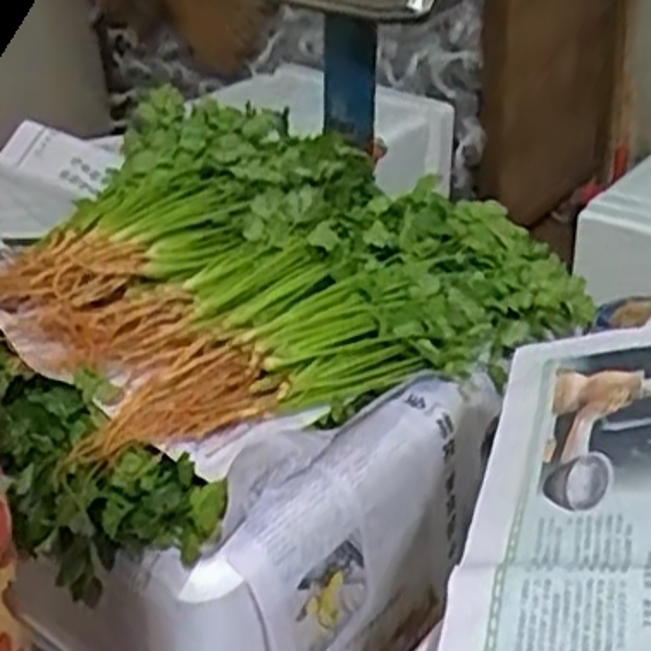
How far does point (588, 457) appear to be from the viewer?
1.516ft

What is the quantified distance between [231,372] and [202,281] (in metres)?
0.111

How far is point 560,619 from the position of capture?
38.3 cm

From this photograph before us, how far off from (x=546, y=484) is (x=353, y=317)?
10.01 inches

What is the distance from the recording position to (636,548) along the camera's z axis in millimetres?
405

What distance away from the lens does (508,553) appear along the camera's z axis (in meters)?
0.421

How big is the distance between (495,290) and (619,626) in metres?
0.405

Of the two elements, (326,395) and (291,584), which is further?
(326,395)

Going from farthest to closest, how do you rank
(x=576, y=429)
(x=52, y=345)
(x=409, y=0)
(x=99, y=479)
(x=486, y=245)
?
(x=409, y=0)
(x=486, y=245)
(x=52, y=345)
(x=99, y=479)
(x=576, y=429)

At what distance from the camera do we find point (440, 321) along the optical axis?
27.50 inches

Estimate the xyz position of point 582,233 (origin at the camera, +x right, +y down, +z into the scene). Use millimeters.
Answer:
(565, -202, 2157)

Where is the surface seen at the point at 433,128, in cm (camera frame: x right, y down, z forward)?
(24.8, -45.5, 227.6)

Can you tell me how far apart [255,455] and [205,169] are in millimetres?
312

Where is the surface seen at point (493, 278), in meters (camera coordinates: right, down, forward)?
(0.130, -0.037, 0.764)

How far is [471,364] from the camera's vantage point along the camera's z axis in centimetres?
70.3

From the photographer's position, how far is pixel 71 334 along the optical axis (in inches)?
25.09

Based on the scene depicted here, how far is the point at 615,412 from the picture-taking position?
490 mm

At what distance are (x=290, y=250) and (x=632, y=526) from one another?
0.388m

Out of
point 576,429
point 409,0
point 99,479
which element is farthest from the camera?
point 409,0

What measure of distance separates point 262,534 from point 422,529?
136 mm

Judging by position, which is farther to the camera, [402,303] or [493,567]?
[402,303]

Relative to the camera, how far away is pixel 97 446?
1.835 ft

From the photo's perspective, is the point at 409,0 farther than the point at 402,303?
Yes
